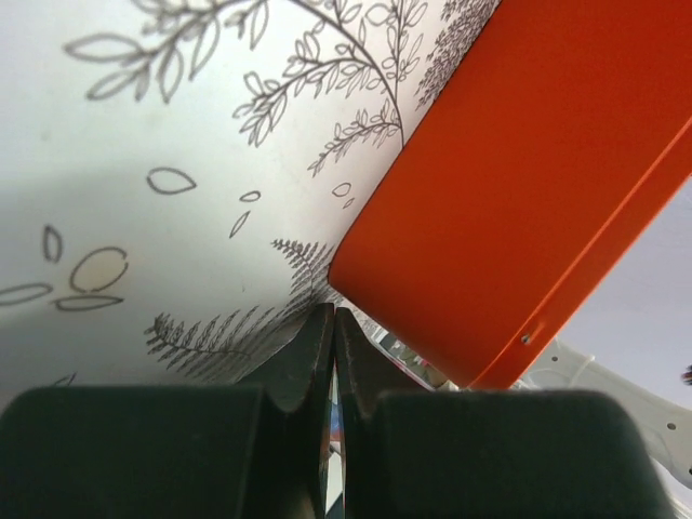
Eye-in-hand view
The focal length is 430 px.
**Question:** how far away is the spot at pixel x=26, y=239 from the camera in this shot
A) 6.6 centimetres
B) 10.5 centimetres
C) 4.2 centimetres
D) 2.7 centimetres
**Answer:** C

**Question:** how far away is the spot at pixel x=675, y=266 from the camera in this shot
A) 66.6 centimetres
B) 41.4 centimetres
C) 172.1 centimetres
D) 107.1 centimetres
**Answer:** A

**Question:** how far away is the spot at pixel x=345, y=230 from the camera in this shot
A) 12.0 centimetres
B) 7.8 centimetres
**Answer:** A

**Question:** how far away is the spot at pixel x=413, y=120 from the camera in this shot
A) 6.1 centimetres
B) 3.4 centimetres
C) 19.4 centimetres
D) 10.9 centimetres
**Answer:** D

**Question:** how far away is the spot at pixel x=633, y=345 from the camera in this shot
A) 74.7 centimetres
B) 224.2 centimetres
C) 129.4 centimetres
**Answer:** A

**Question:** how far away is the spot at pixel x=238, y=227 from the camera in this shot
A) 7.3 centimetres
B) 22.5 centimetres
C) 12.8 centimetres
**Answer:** A

